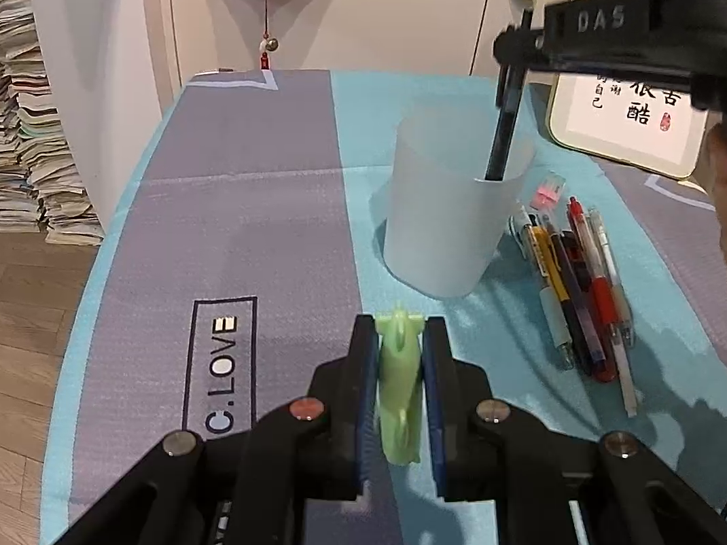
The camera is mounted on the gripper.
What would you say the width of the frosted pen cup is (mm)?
63 mm.
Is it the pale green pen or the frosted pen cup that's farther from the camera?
The frosted pen cup.
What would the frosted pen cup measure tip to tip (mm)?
113 mm.
